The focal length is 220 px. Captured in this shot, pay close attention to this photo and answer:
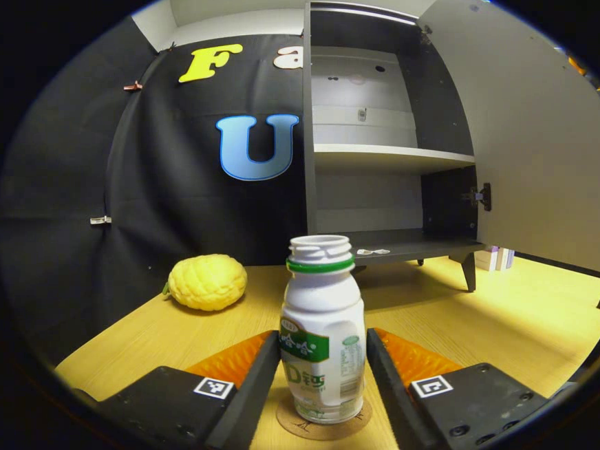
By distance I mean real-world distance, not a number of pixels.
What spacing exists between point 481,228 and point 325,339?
42.5 cm

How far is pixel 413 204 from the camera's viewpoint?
61.1cm

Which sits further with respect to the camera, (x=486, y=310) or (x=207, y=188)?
(x=207, y=188)

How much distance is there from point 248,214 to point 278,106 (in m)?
0.502

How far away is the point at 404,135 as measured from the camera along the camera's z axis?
0.608 meters

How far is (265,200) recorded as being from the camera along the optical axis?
0.780 metres

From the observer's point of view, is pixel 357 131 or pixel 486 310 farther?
pixel 357 131

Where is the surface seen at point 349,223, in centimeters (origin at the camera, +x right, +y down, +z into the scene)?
(14.2, -0.6, 61.4)

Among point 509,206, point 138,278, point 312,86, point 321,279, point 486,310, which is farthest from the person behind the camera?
point 138,278

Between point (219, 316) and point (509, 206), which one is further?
point (219, 316)

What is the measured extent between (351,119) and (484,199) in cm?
47.3

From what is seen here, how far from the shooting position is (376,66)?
58.2cm

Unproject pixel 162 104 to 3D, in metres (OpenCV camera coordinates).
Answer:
(-0.624, -0.595, 0.690)

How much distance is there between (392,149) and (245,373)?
381 millimetres

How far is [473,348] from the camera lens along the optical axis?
0.201 meters

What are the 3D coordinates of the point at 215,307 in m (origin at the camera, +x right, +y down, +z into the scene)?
(-0.182, 0.196, 0.411)

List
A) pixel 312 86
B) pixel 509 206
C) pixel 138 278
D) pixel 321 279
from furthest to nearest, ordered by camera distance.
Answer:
pixel 138 278
pixel 312 86
pixel 509 206
pixel 321 279

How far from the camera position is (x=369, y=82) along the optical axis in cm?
59.0

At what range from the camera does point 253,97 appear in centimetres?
74.7

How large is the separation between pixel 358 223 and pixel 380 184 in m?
0.149

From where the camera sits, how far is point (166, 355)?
245 millimetres

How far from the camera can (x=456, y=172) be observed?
0.413m

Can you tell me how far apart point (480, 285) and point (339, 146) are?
0.509m
